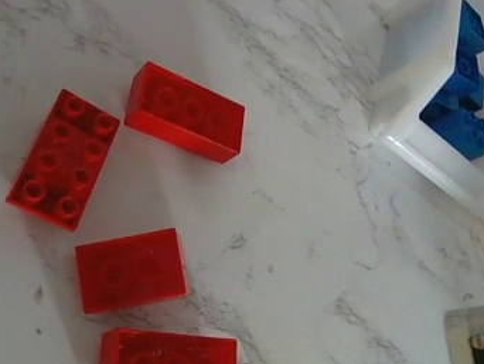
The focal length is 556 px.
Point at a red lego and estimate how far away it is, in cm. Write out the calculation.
Position in the image: (132, 269)
Edges: (78, 282), (182, 261)
Size in pixels = √((182 - 78)² + (282 - 261)²) = 106 px
Real size ≈ 4.9 cm
Distance from the camera = focal length × real size / size in pixels = 556 × 4.9 / 106 = 25.7 cm
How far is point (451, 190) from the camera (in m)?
0.424
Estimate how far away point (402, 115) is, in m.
0.387
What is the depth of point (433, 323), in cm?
41.3
